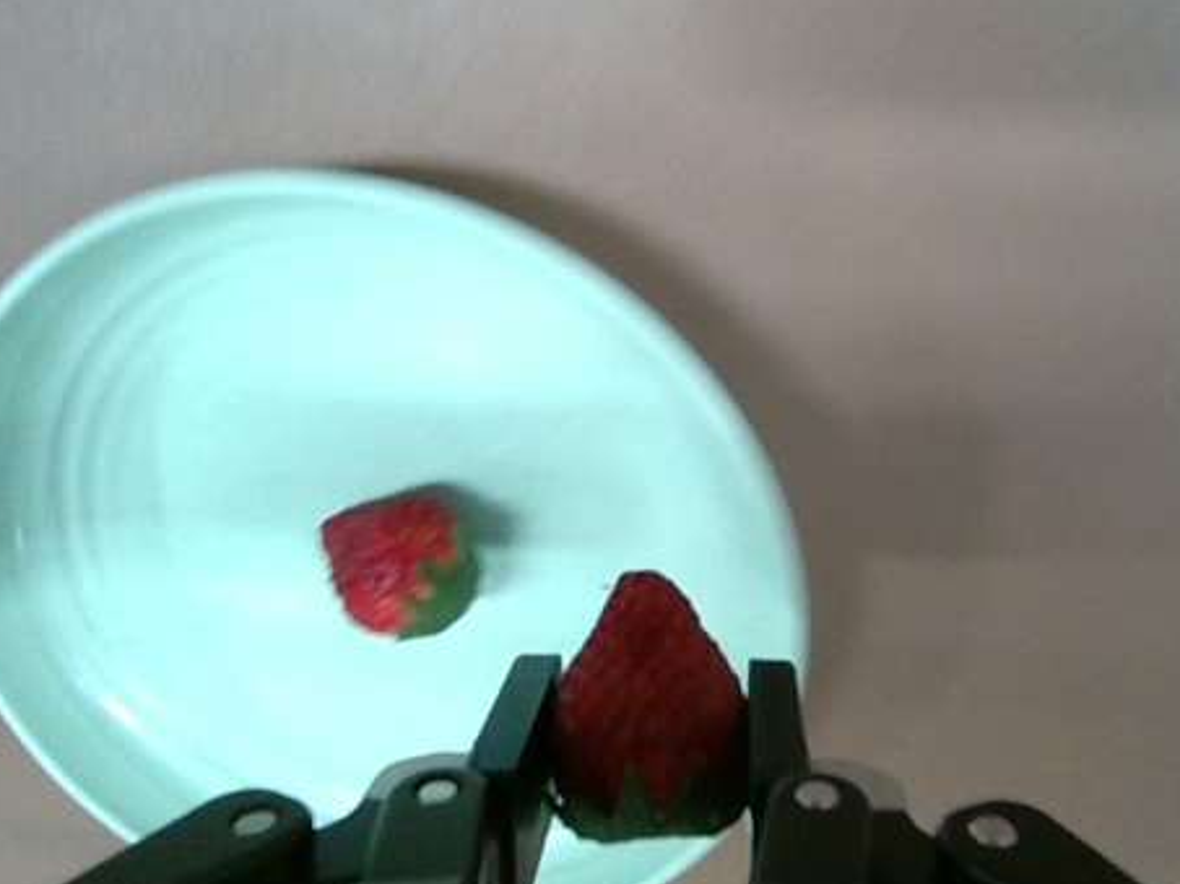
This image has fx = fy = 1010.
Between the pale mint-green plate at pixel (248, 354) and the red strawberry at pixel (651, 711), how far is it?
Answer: About 139 millimetres.
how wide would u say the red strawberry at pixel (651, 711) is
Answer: About 27 millimetres.
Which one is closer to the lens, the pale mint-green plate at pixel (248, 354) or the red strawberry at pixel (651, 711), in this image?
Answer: The red strawberry.
